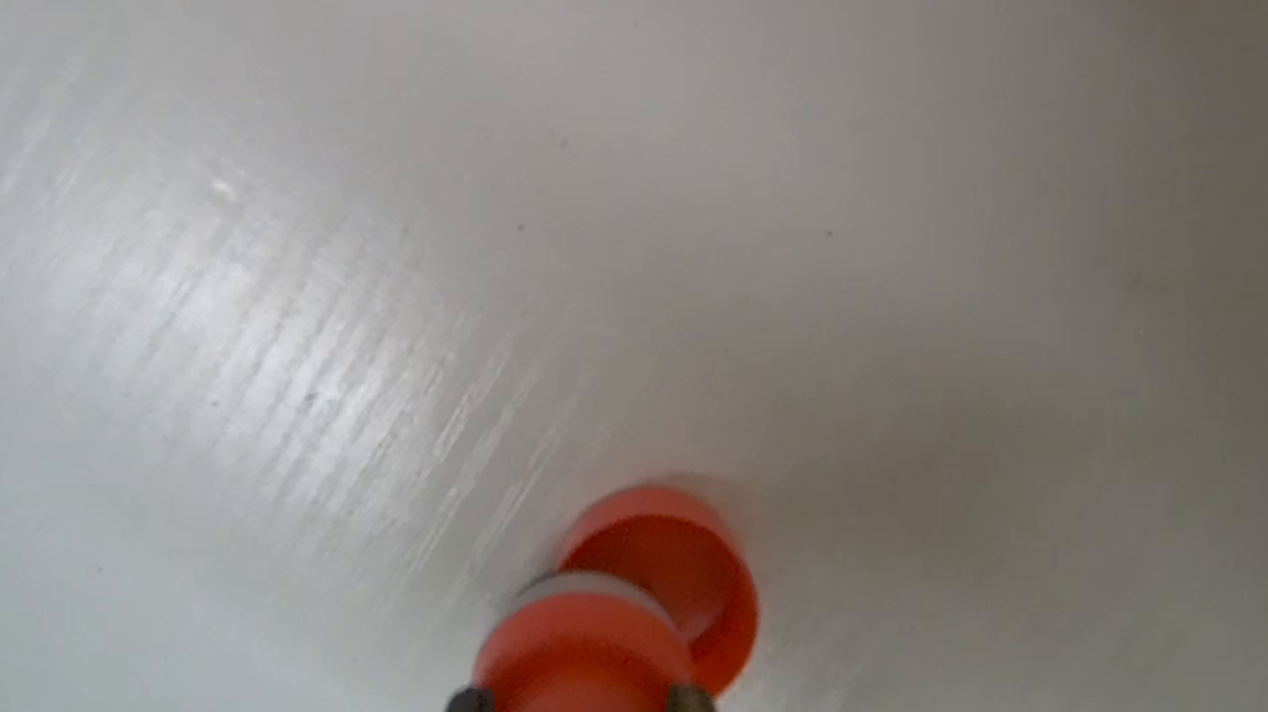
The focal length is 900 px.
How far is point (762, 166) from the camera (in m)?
0.110
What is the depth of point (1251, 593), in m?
0.119
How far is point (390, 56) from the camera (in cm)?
10.7
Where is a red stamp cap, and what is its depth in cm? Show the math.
Pixel: (690, 571)
Opposite edges: (595, 505), (755, 637)
Size in pixels = sqrt((755 - 595)^2 + (637 - 505)^2) = 207 px
Real size ≈ 2.6 cm
Depth = focal length * real size / size in pixels = 900 * 2.6 / 207 = 11.3 cm
